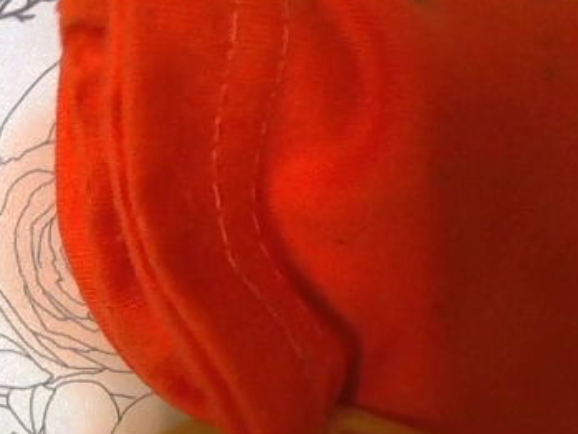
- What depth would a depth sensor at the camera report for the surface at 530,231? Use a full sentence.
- The surface at 530,231 appears at a camera distance of 8.5 cm.
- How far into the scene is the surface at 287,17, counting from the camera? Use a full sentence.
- From the look of it, the surface at 287,17 is 7.2 cm from the camera.
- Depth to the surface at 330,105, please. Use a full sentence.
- Relative to the camera, the surface at 330,105 sits at a depth of 7.6 cm.
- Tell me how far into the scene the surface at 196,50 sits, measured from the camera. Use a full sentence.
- The range from the camera to the surface at 196,50 is 7.0 cm.
